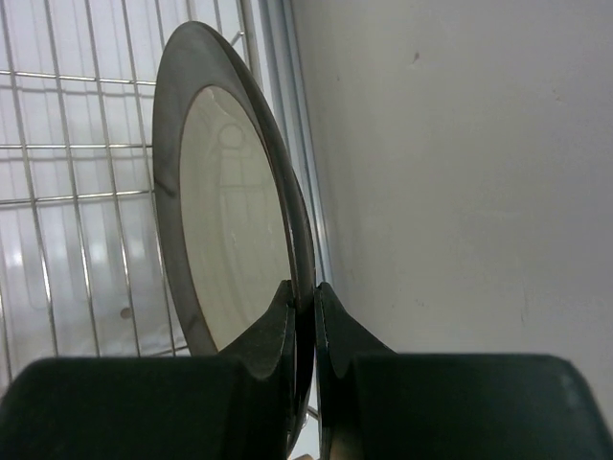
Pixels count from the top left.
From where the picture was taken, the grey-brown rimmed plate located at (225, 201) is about 21.0 cm away.
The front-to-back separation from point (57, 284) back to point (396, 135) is 6.5 cm.
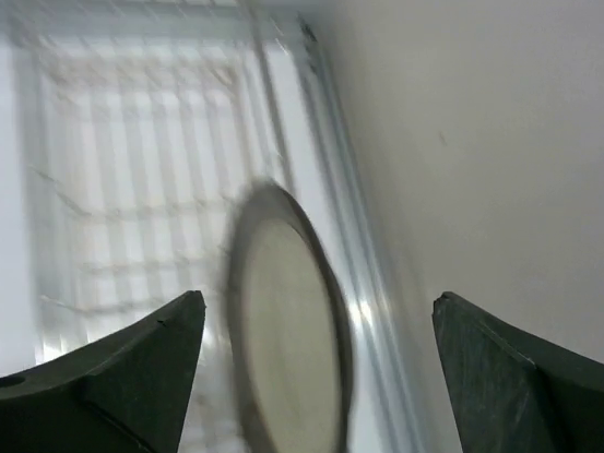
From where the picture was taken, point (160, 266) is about 42.8 cm away.
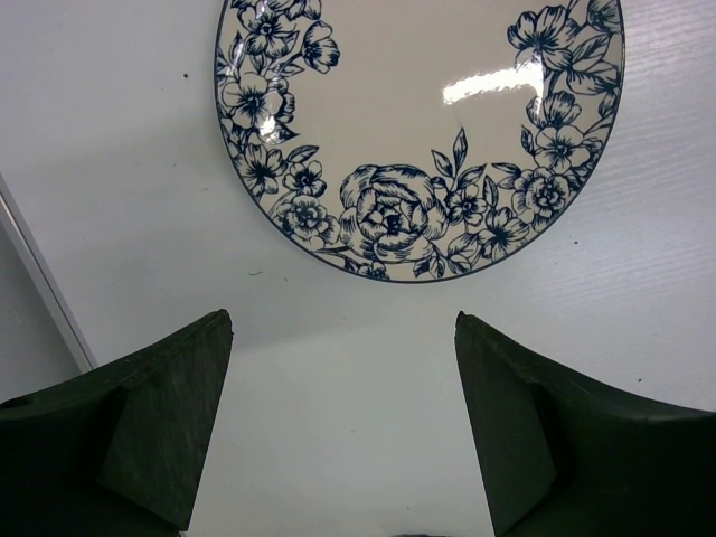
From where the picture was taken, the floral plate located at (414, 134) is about 25.7 cm away.
